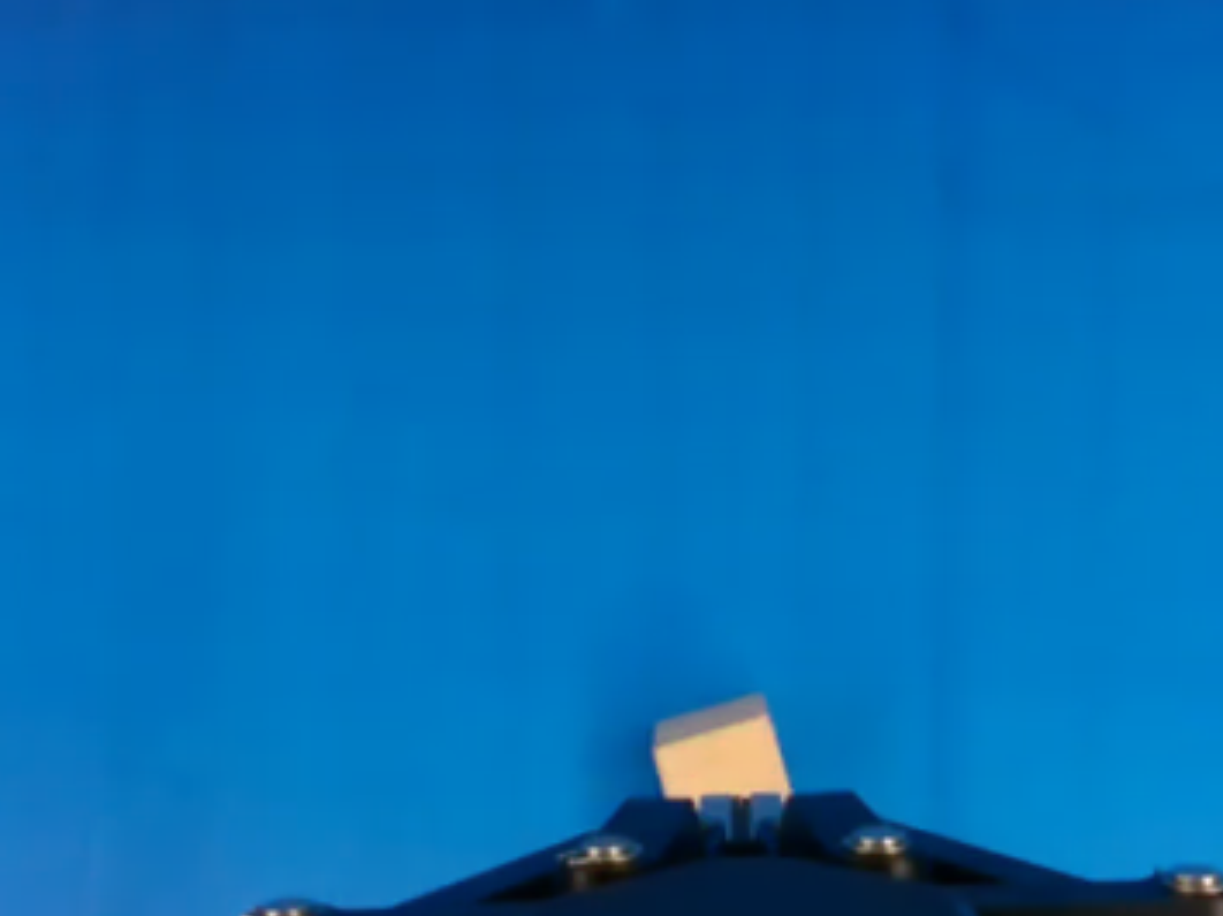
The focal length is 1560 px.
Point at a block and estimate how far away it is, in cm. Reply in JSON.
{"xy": [720, 758], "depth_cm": 39.9}
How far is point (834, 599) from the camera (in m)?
0.425
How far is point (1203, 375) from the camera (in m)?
0.428
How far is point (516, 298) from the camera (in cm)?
41.6
